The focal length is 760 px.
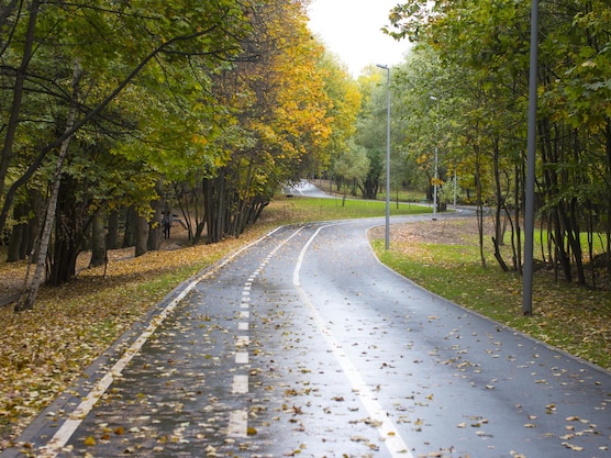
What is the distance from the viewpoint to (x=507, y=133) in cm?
2182

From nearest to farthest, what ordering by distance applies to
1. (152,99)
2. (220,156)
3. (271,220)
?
(220,156), (152,99), (271,220)

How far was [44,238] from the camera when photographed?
16.9 metres

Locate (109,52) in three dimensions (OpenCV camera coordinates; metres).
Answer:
(-3.38, -3.05, 13.05)

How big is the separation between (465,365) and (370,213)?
61.7 metres

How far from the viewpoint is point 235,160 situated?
39790 mm

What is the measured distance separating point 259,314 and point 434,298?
17.5ft

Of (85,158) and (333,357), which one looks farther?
(85,158)

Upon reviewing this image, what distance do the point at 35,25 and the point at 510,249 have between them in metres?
32.1

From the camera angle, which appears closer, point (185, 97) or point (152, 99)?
point (185, 97)

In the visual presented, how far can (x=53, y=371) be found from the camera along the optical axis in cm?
957

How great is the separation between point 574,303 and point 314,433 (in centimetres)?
1333

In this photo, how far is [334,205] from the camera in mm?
78661

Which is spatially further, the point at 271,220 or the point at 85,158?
the point at 271,220

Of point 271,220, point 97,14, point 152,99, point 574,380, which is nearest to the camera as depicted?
point 574,380

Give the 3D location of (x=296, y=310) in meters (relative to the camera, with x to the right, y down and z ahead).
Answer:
(-0.20, 1.71, 15.92)

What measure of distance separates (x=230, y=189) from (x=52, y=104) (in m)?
27.1

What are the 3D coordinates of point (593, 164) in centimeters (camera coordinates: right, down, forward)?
(747, -168, 1949)

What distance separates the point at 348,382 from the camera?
8956 millimetres

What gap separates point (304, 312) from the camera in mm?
15618

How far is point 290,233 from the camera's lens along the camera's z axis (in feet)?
154

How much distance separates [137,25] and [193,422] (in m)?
7.72

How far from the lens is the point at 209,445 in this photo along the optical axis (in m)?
6.44
